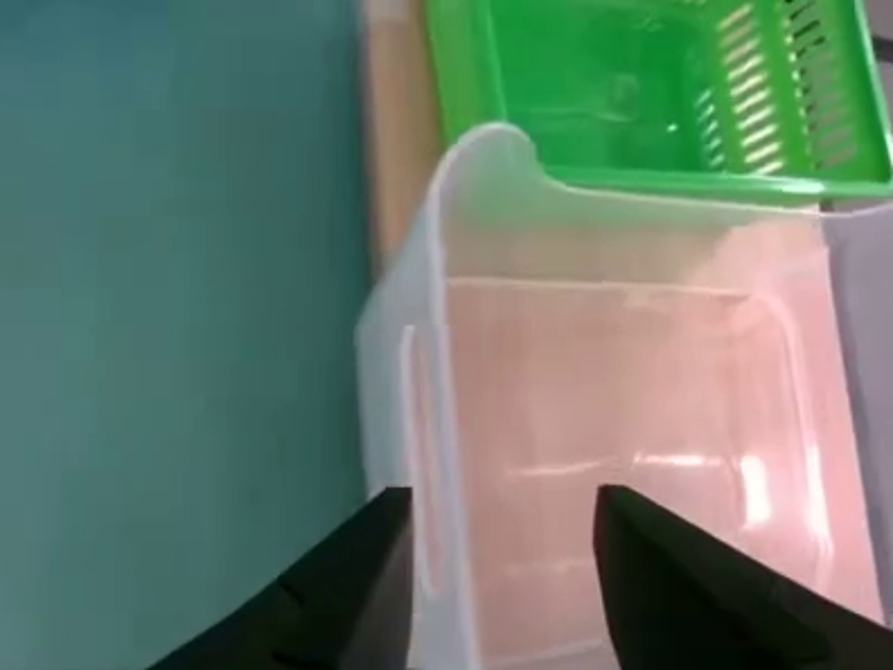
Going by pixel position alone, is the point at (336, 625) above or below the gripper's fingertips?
In the image, the point at (336, 625) is below the gripper's fingertips.

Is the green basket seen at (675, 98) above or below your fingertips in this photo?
In the photo, the green basket seen at (675, 98) is above the fingertips.

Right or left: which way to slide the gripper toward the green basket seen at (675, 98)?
Right.

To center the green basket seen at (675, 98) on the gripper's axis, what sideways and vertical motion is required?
You'd move 7.7 centimeters to the right and 6.7 centimeters up.

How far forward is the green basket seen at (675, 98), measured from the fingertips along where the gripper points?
Around 22.0 centimeters to go.

